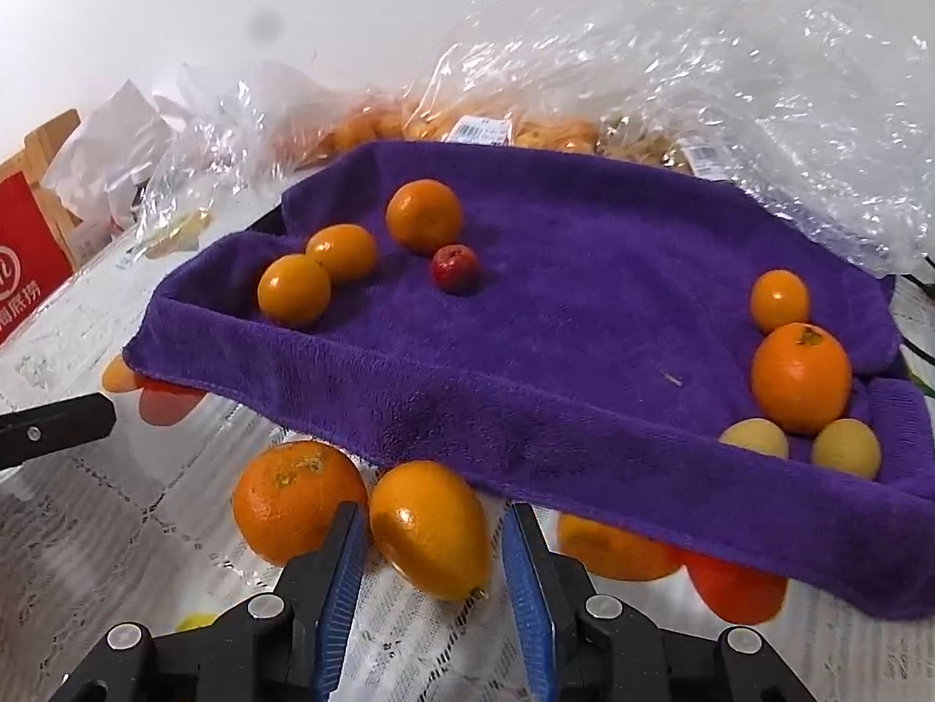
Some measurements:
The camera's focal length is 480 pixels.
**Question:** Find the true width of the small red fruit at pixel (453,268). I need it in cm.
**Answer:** 2.3cm.

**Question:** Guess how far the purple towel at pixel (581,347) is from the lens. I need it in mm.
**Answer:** 192mm.

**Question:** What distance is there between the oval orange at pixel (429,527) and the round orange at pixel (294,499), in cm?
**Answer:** 4.2cm.

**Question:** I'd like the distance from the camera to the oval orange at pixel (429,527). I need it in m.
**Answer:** 0.111m.

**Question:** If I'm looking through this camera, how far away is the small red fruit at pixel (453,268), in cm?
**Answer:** 21.6cm.

